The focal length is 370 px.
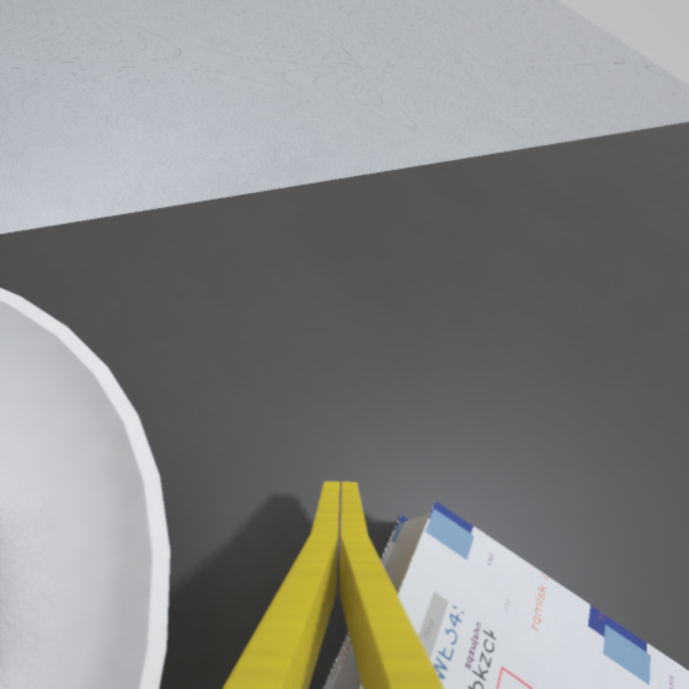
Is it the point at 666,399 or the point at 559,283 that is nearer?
the point at 666,399

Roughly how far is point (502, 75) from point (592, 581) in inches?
110.56

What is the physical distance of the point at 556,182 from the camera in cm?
29.7

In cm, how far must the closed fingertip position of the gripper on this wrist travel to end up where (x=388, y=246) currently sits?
14.5

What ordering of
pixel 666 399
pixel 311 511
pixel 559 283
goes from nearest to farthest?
pixel 311 511 < pixel 666 399 < pixel 559 283

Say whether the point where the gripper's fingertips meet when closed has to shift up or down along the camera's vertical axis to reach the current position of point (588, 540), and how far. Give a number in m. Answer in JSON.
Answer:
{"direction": "down", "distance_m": 0.028}

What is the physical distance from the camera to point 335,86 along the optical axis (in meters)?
1.653

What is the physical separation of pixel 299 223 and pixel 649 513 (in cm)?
21.1

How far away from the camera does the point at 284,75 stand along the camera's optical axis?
1.598 metres

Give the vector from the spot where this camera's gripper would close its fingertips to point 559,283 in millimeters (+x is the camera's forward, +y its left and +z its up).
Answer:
(117, -133, 86)

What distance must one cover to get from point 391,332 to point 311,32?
2343 mm

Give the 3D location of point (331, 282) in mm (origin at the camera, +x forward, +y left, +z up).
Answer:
(185, 6, 31)

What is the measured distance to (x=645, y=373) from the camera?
0.204 m

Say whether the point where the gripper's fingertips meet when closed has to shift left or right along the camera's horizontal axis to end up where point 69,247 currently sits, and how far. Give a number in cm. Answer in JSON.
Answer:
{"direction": "left", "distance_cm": 11.7}

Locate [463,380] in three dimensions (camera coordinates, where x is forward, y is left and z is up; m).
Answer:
(0.173, -0.055, -0.017)

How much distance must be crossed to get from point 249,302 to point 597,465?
0.561 ft

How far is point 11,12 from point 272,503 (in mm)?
2133

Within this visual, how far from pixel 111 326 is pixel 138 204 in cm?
106.7

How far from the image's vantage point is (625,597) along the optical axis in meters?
0.138

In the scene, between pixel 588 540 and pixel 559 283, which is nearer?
pixel 588 540

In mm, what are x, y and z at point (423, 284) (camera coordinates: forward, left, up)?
(200, -42, 32)

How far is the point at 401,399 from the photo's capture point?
0.525 feet

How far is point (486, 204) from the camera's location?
0.256 metres

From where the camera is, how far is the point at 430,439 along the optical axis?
0.502ft

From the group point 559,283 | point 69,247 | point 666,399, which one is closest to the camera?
point 69,247

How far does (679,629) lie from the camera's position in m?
0.137
